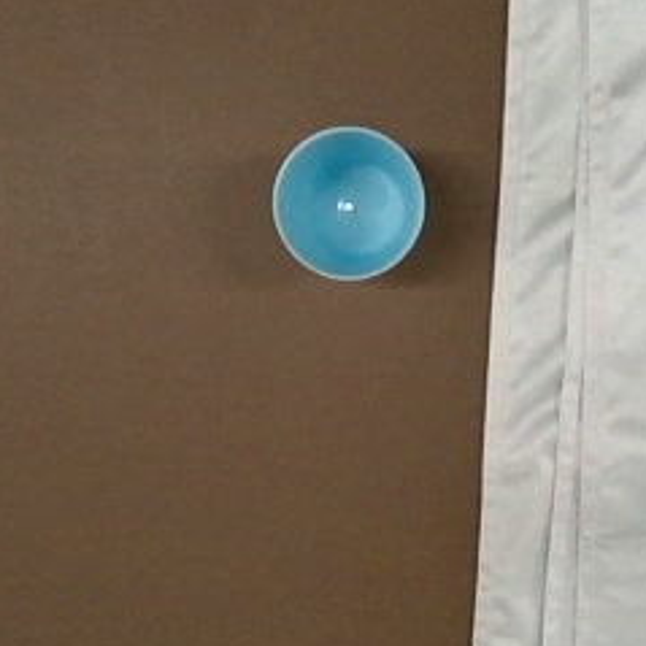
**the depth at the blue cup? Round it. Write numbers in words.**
sixty centimetres

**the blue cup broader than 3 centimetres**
yes

